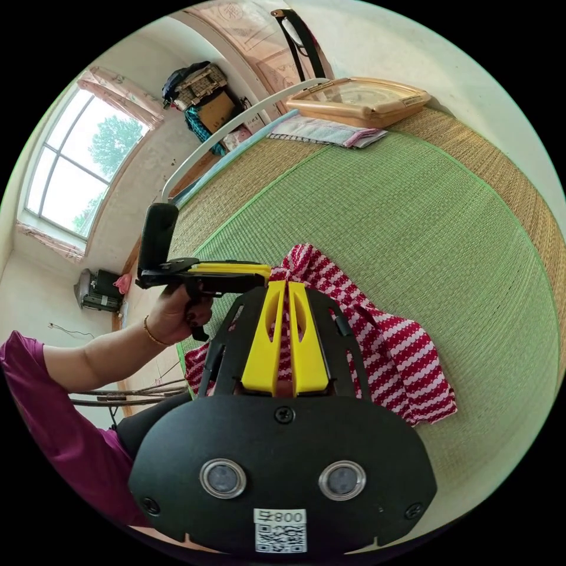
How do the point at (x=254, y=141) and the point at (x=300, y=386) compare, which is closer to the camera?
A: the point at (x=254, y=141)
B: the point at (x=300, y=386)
B
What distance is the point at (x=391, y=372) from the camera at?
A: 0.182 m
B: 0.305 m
A
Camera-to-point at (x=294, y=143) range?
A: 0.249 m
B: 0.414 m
B
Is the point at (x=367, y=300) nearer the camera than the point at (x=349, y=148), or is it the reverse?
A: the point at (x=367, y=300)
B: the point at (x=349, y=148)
A
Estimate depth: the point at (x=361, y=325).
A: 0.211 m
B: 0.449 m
A
